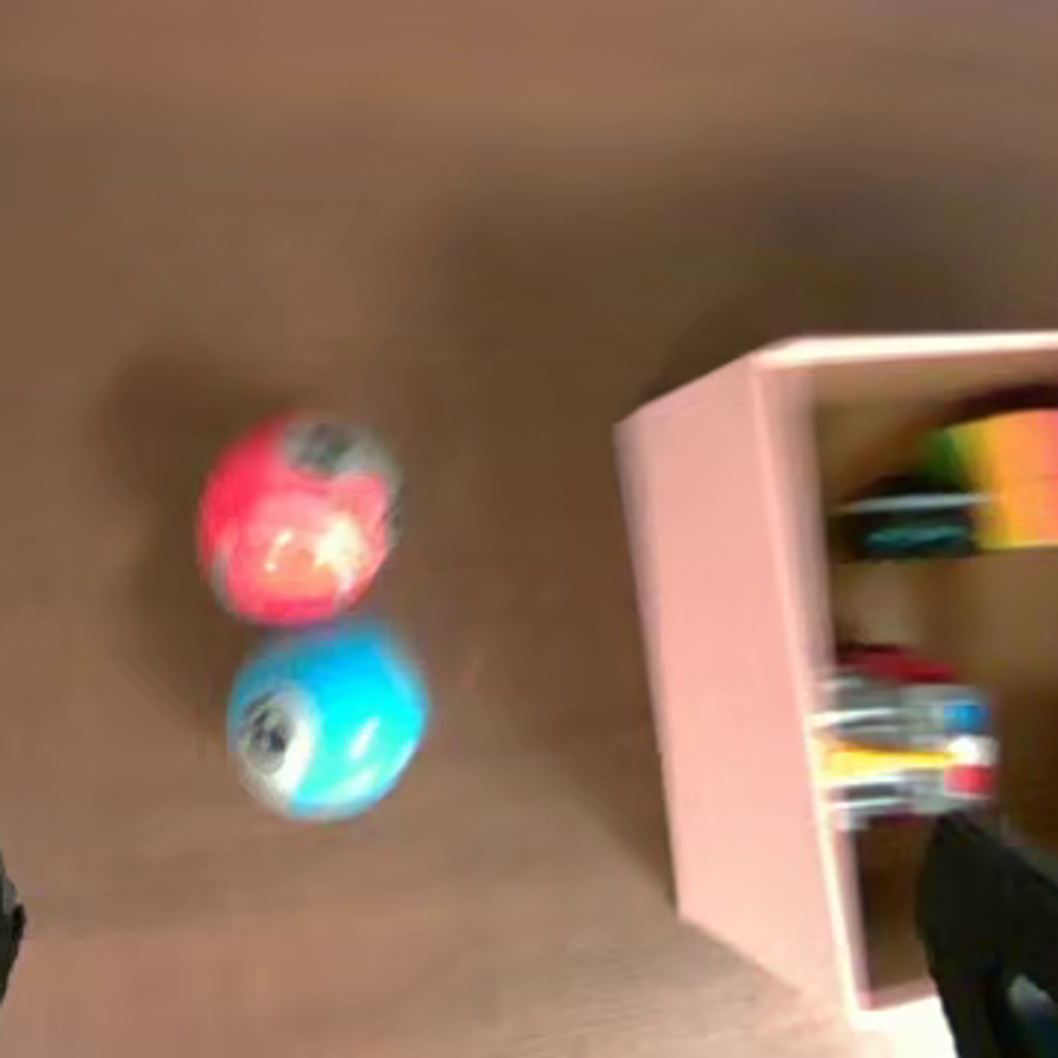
Query: In image coordinates, must the blue ball at (327, 715) move up or down to reach the red ball at (301, 498)?
Result: up
Query: Does the width of the red ball at (301, 498) fall short of 4cm?
Result: no
Query: Say right or left: which way should the red ball at (301, 498) move to be centred horizontally in this photo?
Result: right
